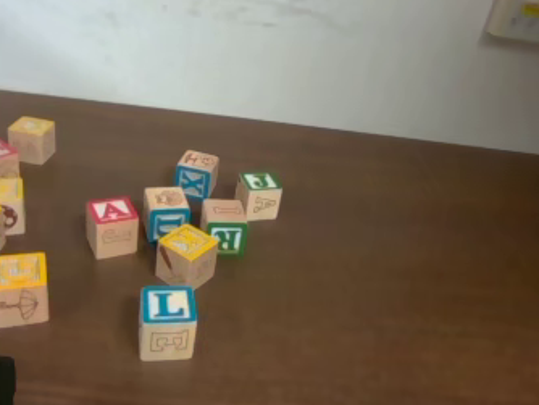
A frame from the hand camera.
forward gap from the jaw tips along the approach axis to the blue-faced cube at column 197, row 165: 34.2 centimeters
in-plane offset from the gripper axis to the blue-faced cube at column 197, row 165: 5.2 centimeters to the left, 10.7 centimeters down
